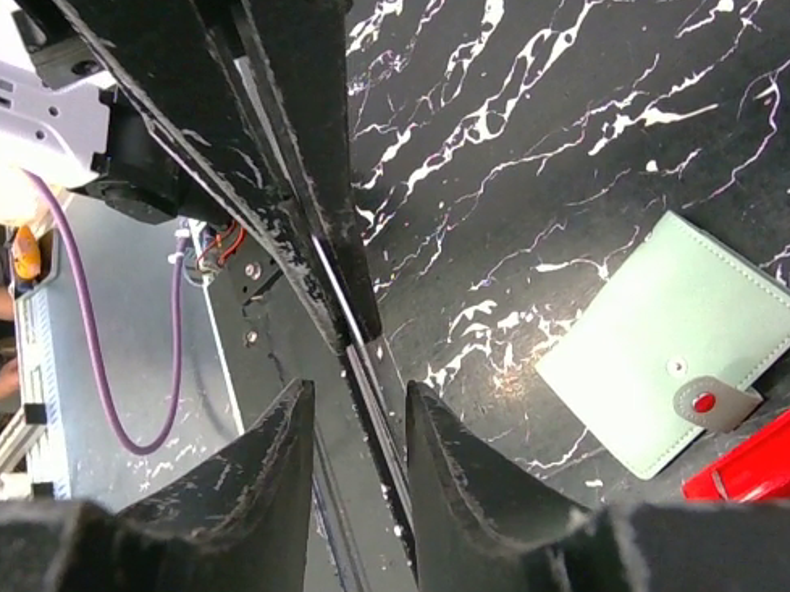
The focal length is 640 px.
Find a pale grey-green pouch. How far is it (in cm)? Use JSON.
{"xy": [689, 309], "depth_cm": 28.7}
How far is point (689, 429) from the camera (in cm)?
28.4
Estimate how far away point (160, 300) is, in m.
0.642
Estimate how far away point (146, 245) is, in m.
0.678
